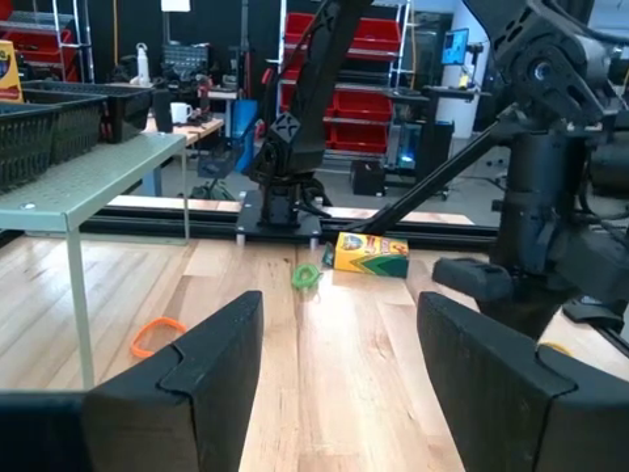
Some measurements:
depth at the point at (624, 348): 444 millimetres
depth gap the point at (197, 126) vs the point at (76, 167): 1672 millimetres
measured depth of the point at (22, 315): 413 millimetres
the point at (54, 92) depth (from camera): 442 millimetres
farther from camera (the point at (315, 354) vs the point at (232, 67)): The point at (232, 67)
